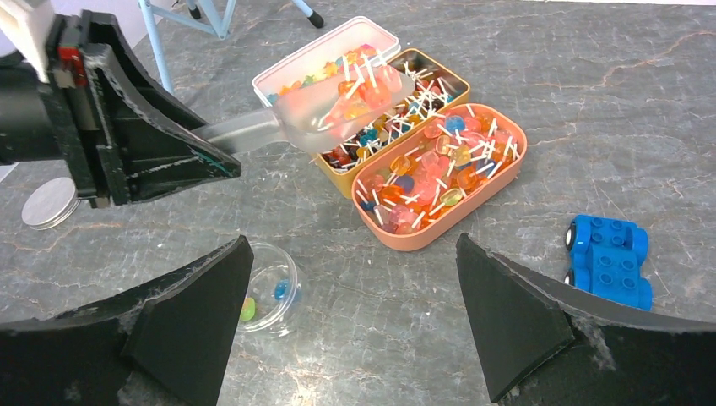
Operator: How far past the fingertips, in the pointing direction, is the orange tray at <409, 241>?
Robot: 11.3cm
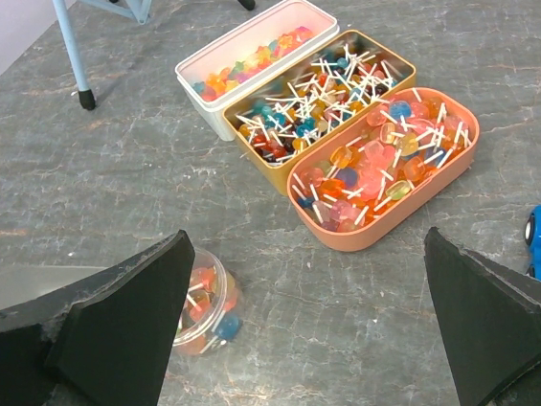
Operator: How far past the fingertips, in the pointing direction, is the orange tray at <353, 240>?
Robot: 11.4cm
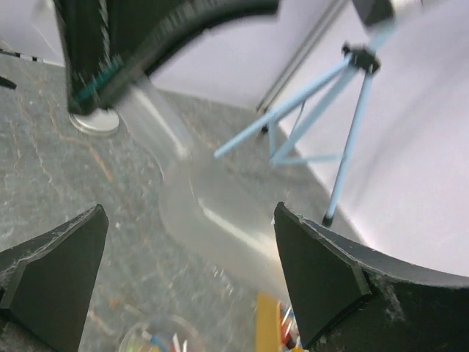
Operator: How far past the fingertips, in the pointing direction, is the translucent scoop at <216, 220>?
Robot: 1.6cm
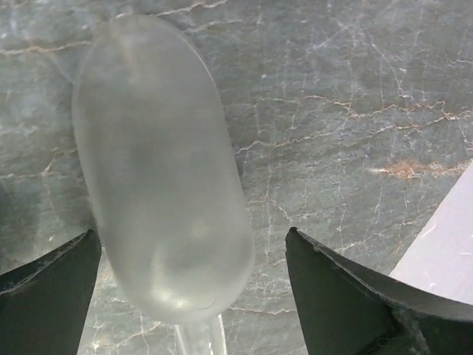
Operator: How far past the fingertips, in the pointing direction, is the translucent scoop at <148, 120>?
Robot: 2.3cm
